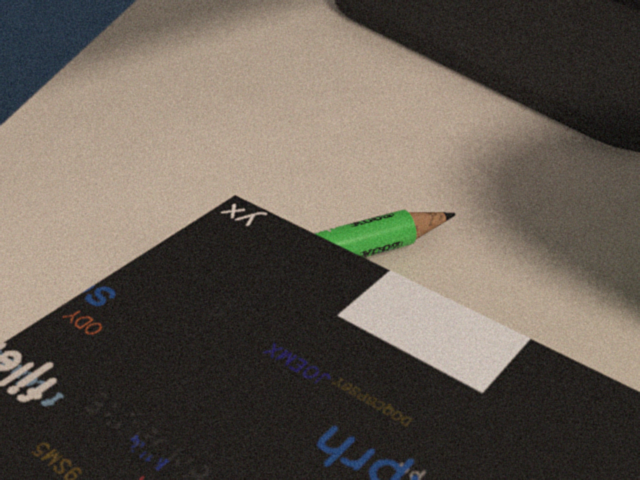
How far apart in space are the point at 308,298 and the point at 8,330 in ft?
0.277

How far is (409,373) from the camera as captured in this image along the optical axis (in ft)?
0.533

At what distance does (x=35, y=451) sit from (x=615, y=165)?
0.669ft

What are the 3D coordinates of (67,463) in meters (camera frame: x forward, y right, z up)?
(0.145, -0.040, -0.036)

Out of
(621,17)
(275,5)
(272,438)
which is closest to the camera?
(272,438)

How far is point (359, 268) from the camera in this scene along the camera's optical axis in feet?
0.610

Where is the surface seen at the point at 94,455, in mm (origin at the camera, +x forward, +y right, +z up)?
(146, -36, -35)

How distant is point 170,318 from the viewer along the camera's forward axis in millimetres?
173

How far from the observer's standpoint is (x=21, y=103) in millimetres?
1912

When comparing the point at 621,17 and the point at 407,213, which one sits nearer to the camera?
the point at 407,213

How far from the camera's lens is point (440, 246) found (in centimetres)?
24.9

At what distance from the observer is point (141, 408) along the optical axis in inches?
6.08

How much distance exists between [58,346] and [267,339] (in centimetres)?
3.8

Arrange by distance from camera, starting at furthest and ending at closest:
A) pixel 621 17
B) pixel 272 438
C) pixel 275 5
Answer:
1. pixel 275 5
2. pixel 621 17
3. pixel 272 438

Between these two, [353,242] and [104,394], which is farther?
[353,242]

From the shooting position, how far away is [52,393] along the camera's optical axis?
157mm

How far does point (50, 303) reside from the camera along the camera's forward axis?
22.7 cm

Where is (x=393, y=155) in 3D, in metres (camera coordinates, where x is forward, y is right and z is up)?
(0.287, 0.023, 0.027)

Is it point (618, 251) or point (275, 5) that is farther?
point (275, 5)

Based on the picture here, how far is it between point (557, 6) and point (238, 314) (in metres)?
0.241

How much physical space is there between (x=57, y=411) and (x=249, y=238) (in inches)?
2.27

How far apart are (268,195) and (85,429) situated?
127 millimetres

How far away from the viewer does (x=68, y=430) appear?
0.150m
